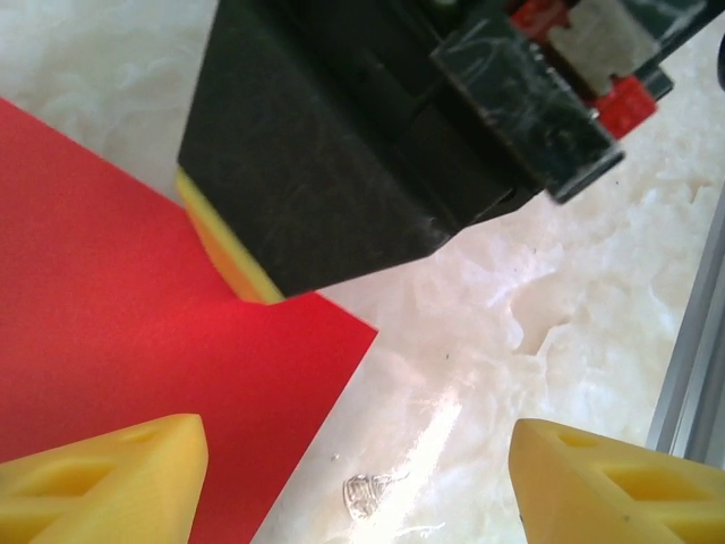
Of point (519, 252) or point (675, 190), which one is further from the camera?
point (675, 190)

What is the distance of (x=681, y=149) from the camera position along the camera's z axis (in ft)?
0.906

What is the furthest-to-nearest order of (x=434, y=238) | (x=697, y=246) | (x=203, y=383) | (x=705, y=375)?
(x=697, y=246)
(x=705, y=375)
(x=203, y=383)
(x=434, y=238)

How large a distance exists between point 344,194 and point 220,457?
4.00 inches

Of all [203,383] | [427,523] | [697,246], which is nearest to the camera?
[203,383]

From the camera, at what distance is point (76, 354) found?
0.133 metres

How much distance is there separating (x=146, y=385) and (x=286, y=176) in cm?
9.5

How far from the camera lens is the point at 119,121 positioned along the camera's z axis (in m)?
0.170

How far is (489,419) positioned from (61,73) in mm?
216

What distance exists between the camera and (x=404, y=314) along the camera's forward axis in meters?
0.183

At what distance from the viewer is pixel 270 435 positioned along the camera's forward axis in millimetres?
140

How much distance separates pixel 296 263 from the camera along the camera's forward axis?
0.257ft

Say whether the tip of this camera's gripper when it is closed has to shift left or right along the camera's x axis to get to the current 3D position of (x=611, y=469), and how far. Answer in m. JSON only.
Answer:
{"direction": "right", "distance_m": 0.039}

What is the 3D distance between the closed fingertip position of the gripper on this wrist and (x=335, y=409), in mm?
71

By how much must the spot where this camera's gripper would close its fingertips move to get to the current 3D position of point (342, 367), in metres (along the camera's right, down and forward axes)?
(-0.005, -0.003, 0.057)

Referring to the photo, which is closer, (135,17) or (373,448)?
(373,448)

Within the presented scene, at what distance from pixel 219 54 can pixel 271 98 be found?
13 mm

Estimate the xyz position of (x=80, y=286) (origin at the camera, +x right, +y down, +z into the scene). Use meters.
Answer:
(-0.086, 0.003, 0.138)

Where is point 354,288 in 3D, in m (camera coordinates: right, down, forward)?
(0.000, 0.005, 0.179)

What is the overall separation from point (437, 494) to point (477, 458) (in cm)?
2.2

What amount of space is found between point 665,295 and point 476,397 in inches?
5.18

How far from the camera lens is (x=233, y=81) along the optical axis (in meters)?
0.073

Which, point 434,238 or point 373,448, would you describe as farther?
point 373,448

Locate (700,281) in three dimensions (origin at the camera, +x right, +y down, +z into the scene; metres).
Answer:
(0.192, 0.003, 0.245)

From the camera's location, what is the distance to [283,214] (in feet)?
0.250

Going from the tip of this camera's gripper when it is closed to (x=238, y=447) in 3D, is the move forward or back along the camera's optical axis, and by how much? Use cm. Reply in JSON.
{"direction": "forward", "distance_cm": 4.3}

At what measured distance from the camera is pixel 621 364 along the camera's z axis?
0.211m
